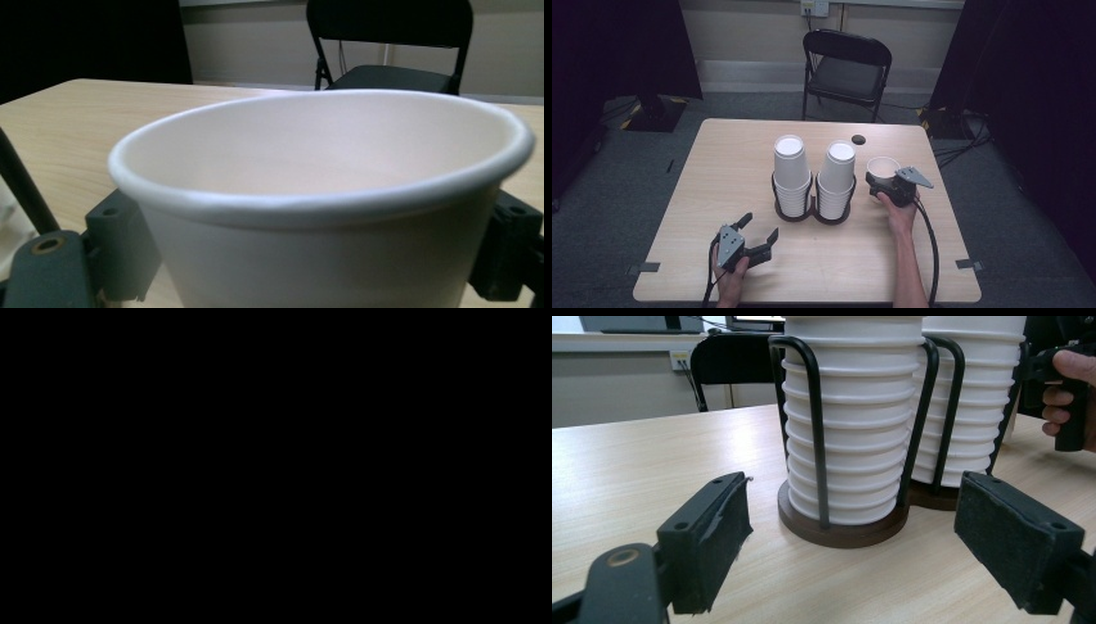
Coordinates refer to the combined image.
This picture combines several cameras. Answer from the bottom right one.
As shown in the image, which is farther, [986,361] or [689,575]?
[986,361]

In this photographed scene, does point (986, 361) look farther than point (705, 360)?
No

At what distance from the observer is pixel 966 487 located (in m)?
0.09

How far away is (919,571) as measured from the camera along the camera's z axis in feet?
0.56

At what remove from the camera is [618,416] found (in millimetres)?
1323

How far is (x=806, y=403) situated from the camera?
0.530ft

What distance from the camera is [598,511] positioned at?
0.710ft

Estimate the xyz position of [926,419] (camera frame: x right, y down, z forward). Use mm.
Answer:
(81, -39, 214)

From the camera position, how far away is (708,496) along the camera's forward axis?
0.261 ft

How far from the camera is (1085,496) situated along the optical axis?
0.831 feet

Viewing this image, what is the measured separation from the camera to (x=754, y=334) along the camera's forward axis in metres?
0.88

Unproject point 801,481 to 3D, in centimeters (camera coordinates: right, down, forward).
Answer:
(-1.5, 0.9, 19.1)

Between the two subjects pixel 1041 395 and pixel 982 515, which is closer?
pixel 982 515

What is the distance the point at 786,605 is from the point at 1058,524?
12.8cm

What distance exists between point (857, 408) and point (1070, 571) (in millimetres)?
114

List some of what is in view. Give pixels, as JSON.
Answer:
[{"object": "black wire cup holder", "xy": [815, 437]}]

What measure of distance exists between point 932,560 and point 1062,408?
247mm

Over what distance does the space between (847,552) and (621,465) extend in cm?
25.6
